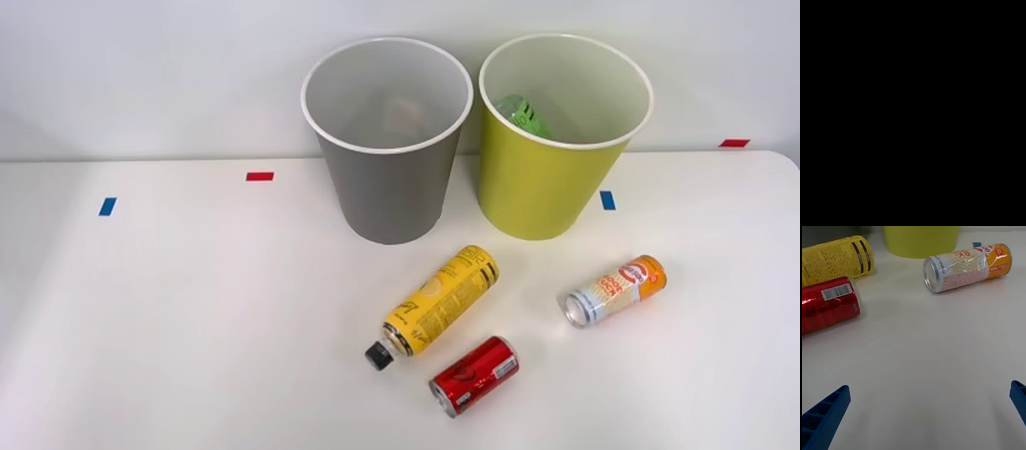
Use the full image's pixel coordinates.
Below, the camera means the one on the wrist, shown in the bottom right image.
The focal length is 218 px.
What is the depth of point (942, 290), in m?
0.32
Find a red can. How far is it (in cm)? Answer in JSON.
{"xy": [826, 306], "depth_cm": 24.7}
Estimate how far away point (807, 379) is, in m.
0.21
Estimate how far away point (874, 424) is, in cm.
17.7
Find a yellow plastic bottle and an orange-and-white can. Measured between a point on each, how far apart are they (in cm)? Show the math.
Yellow plastic bottle: at (835, 260), depth: about 32.1 cm
Orange-and-white can: at (966, 267), depth: about 31.2 cm
Offset in the image plane: about 19.3 cm
Depth offset = 32.1 - 31.2 = 0.9 cm
Straight-line distance = sqrt(offset in the image plane^2 + depth offset^2) = sqrt(19.3^2 + 0.9^2) = 19.3 cm
